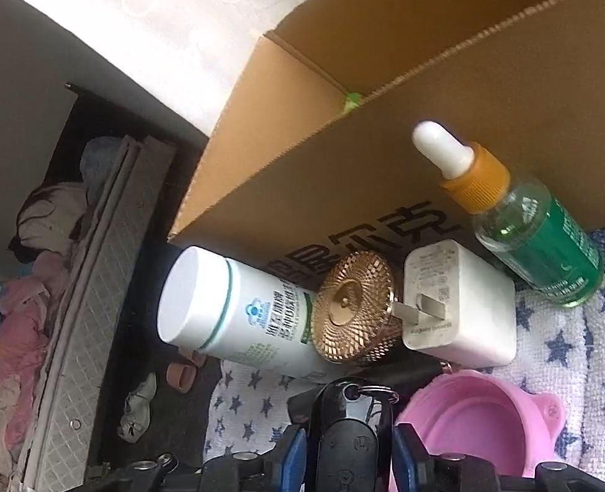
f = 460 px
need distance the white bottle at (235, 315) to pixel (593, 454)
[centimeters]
15.9 centimeters
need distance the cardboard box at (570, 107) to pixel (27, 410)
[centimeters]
199.7 centimeters
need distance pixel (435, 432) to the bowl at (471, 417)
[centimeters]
1.7 centimeters
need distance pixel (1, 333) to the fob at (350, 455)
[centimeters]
219.6 centimeters
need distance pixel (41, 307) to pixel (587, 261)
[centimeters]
206.4 centimeters
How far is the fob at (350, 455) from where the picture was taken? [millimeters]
126 millimeters
